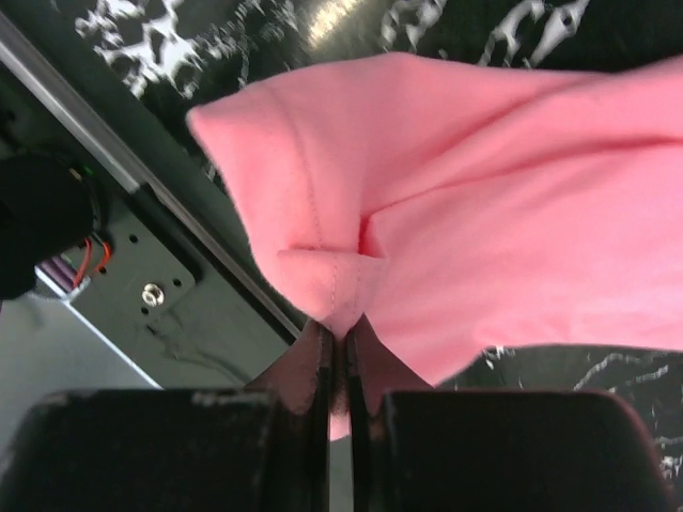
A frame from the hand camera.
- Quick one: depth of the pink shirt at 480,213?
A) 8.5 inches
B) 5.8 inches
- A
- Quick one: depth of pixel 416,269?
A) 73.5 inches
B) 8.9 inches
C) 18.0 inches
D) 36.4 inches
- B
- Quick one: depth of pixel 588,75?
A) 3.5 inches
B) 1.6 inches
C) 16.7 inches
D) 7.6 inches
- D
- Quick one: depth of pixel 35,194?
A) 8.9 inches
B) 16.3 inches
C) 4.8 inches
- A
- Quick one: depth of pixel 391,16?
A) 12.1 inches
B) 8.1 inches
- B
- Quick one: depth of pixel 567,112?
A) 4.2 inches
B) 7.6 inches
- B
